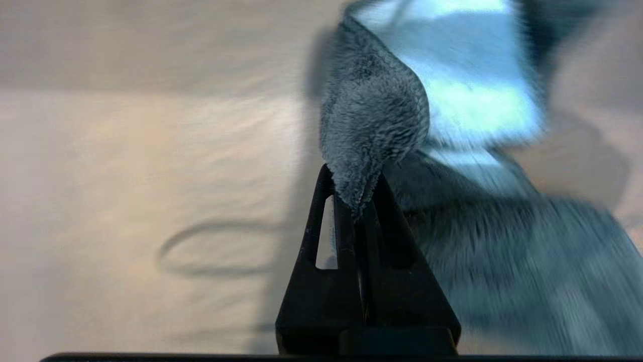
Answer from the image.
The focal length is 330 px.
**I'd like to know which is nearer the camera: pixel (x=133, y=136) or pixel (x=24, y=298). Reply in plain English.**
Closer: pixel (x=133, y=136)

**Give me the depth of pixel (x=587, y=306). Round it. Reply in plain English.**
Estimated at 6 inches.

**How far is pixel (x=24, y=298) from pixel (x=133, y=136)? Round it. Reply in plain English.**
They're about 9 inches apart.

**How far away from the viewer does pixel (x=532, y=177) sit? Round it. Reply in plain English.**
I'd say 6 inches.

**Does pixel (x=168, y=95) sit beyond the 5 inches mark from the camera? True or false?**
True

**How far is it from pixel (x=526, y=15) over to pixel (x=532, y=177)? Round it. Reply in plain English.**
I get 3 inches.

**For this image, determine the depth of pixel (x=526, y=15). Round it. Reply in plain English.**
I'd say 6 inches.

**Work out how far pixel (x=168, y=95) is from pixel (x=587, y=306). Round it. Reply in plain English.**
That's roughly 10 inches.

